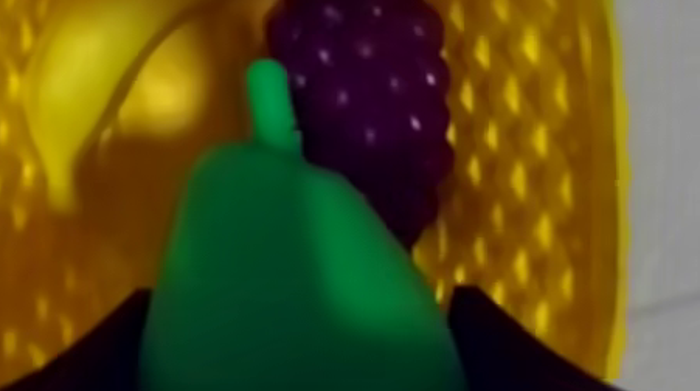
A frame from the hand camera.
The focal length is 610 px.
Could you estimate how far the banana at 101,51 is from the camera? Reply in plain English.
16.5 cm.
Measure how far the spot at 440,233 and the banana at 101,51 are from each other. Reply in plain English.
Roughly 13.6 cm in a straight line.
How far away does the spot at 440,233 sit from the point where this was shot? Reply in plain English.
The depth is 22.6 cm.
Say whether the spot at 48,304 sits closer to the lens than the spot at 387,214 does.
yes
